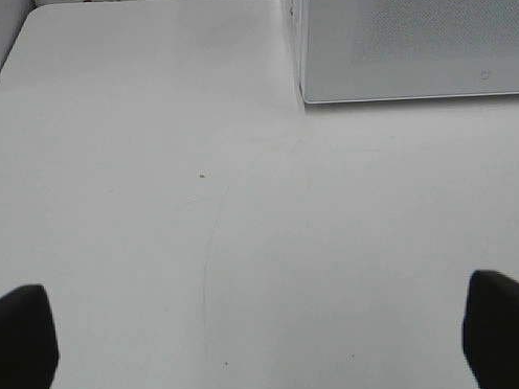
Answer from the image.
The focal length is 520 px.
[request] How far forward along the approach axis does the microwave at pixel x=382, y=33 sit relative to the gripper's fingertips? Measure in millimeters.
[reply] 399 mm
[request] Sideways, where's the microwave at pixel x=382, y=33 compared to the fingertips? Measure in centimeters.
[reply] 11.8 cm right
